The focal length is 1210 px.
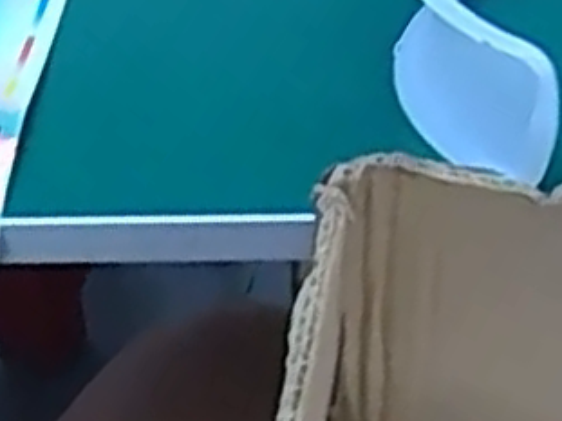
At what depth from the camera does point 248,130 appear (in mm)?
569

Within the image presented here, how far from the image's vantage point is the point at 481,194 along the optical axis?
319 millimetres

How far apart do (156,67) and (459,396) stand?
268 mm

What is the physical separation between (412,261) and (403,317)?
30 mm

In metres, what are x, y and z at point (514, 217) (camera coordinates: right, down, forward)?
(0.063, 0.002, 0.324)

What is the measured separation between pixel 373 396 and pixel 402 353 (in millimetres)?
17

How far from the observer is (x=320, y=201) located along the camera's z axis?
320 millimetres

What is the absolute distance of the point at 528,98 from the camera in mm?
350

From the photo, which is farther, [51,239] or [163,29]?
[163,29]

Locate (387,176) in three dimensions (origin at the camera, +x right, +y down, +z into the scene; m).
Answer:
(0.029, -0.009, 0.329)

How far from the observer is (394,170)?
0.33 m

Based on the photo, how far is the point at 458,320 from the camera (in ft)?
1.24

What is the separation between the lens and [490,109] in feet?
1.25

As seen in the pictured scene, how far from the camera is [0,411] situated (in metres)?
1.32

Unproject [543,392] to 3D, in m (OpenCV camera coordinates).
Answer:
(0.085, 0.059, 0.392)

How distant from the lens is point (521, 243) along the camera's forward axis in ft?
1.10

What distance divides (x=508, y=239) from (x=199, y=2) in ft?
0.96

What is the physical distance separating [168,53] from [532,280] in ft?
0.97

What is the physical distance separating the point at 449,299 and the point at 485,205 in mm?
54

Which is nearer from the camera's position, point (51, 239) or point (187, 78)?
point (51, 239)
